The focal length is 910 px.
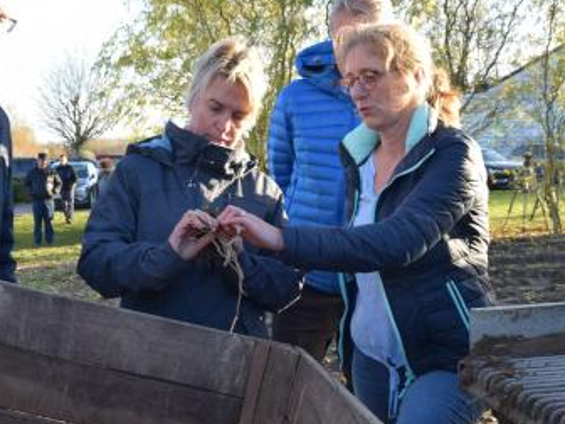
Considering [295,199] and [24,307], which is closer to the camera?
[24,307]

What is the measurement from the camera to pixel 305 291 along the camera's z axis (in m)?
3.53

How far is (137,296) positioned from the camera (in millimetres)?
2807

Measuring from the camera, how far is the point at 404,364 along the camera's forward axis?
2631 millimetres

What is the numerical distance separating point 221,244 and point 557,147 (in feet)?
45.6

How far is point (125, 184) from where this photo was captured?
2.84 metres

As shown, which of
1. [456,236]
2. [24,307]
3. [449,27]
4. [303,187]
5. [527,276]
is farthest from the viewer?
[449,27]

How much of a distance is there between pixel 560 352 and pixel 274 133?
5.85 ft

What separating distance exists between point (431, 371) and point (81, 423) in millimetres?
974

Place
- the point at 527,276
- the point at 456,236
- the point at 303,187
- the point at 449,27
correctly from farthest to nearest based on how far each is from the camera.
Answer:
1. the point at 449,27
2. the point at 527,276
3. the point at 303,187
4. the point at 456,236

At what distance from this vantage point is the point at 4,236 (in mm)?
2958

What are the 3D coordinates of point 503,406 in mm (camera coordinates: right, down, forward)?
(488, 430, 2063)

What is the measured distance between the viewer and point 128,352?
233cm

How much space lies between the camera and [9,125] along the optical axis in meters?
2.92

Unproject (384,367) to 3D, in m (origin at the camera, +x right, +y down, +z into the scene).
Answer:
(0.31, 0.47, 2.79)

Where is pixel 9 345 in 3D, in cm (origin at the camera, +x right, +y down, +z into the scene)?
(-70, 34, 230)

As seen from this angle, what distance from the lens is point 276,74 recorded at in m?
15.0

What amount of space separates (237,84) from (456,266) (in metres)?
0.86

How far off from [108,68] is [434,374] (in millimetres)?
13737

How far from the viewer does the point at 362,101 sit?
2.70 metres

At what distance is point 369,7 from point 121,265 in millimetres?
1423

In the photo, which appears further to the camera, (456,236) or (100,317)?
(456,236)

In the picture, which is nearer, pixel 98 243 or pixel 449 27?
pixel 98 243
